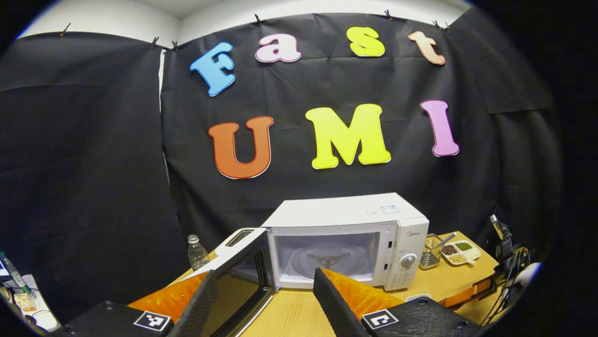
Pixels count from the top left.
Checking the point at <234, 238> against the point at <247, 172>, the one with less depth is the point at <234, 238>.
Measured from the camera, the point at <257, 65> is 91.9 centimeters away.
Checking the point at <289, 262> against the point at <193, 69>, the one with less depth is the point at <289, 262>.
